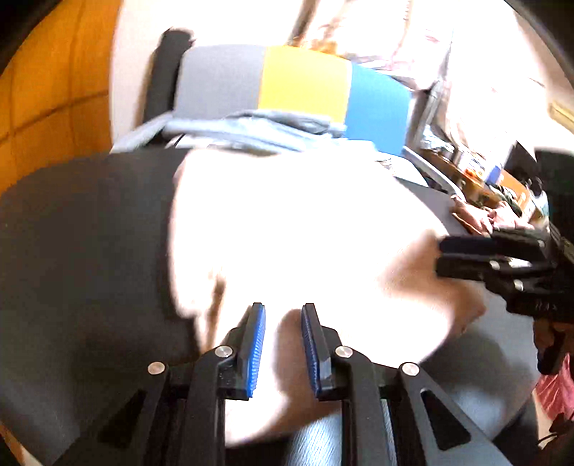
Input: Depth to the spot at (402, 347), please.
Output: 101 mm
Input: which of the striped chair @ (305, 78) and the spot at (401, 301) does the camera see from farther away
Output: The striped chair @ (305, 78)
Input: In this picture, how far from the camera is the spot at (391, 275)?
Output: 135 mm
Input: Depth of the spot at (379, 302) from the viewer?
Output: 121 mm
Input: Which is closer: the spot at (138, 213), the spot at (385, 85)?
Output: The spot at (138, 213)
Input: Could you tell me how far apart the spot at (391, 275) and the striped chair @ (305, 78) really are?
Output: 948 mm
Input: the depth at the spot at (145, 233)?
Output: 162 mm
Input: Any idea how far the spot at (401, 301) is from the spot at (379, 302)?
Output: 17 mm
